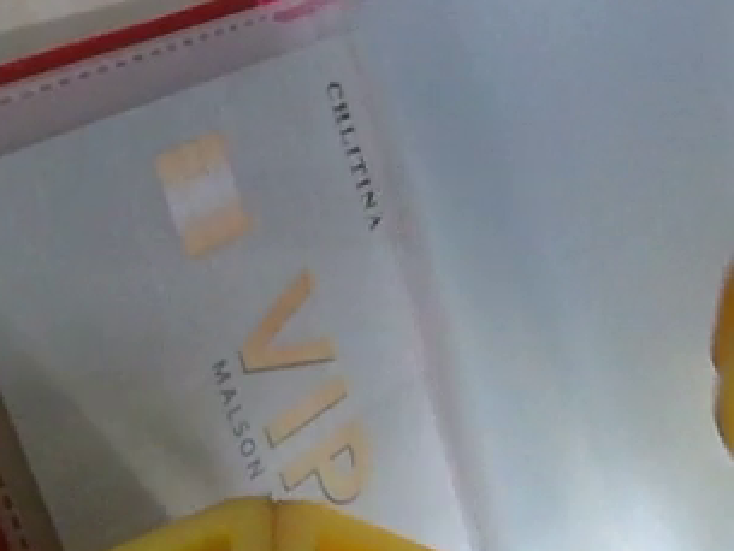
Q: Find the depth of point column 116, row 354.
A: About 91 mm
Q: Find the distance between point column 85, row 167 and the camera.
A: About 89 mm
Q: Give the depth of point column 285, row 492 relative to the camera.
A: About 104 mm
